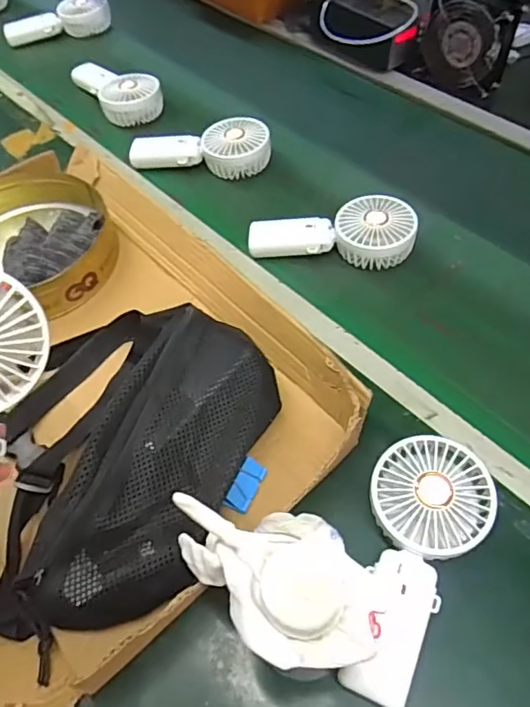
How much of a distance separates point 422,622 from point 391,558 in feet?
0.146

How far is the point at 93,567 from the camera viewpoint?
382 millimetres

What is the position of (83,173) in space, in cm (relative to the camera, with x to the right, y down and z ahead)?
(-22.0, -21.8, 65.7)

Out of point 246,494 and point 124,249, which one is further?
point 124,249

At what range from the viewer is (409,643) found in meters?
0.359

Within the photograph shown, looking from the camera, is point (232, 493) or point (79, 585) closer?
point (79, 585)

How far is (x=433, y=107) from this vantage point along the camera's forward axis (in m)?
0.772

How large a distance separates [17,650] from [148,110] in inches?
26.73

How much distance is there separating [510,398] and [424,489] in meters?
0.179

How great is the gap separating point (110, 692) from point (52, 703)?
3.8 centimetres

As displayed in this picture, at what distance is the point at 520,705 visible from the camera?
1.170 ft

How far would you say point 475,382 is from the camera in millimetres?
534

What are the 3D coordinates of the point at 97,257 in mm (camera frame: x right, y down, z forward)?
(-177, -101, 571)

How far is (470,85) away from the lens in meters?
0.776

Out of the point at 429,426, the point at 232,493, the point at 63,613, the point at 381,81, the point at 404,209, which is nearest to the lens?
the point at 63,613

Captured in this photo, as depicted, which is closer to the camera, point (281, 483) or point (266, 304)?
point (281, 483)

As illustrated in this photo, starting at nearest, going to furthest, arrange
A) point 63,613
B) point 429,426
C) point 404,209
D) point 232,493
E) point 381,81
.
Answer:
point 63,613 → point 232,493 → point 429,426 → point 404,209 → point 381,81

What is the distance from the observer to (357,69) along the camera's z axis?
84.9 centimetres

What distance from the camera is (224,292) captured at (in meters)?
0.546

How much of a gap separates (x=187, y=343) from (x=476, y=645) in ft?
1.015

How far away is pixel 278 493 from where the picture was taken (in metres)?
0.441

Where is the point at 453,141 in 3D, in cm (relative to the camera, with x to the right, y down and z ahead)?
(26.7, -30.1, 76.7)

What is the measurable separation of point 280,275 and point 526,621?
39.1 centimetres
